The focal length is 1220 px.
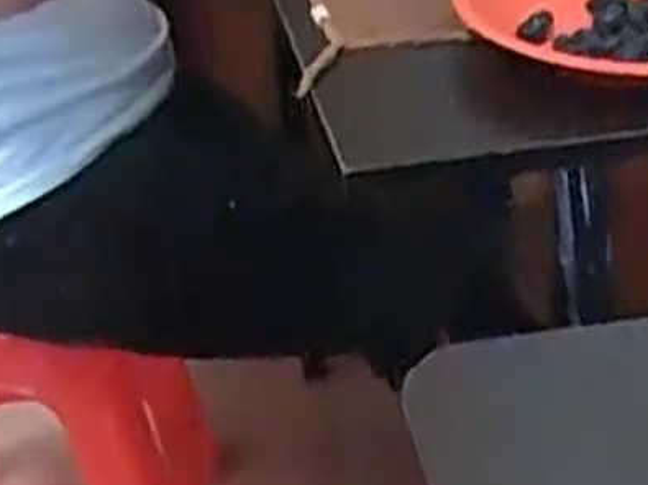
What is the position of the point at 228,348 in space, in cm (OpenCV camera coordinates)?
(-8.1, 9.1, 104.0)

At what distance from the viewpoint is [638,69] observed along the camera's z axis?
0.626 metres

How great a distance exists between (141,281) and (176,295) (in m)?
0.030

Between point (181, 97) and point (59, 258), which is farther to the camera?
point (181, 97)

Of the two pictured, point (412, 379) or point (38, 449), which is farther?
point (38, 449)

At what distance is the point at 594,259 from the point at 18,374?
20.55 inches

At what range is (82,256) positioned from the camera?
3.133ft

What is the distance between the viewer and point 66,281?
0.971 metres

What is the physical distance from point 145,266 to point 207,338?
9.0 centimetres

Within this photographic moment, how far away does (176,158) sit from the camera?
93.7cm

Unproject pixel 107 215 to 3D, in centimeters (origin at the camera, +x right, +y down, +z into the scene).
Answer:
(-16.4, -1.9, 94.2)

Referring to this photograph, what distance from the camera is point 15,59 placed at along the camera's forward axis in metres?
0.912

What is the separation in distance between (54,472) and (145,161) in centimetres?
72.0

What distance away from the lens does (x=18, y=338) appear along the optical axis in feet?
3.296

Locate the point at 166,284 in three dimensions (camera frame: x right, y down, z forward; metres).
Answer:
(-0.126, 0.035, 0.987)

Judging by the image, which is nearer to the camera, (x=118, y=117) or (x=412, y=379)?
(x=412, y=379)

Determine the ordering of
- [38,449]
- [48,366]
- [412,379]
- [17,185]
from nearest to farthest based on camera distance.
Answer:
[412,379], [17,185], [48,366], [38,449]

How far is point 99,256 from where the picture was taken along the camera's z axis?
96.0 cm

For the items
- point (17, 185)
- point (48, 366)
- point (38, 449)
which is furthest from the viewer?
point (38, 449)

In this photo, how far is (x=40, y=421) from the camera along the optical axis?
153.6 cm

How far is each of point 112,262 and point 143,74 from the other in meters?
0.148

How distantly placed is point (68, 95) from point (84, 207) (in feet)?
0.273

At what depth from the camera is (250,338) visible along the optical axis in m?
1.024
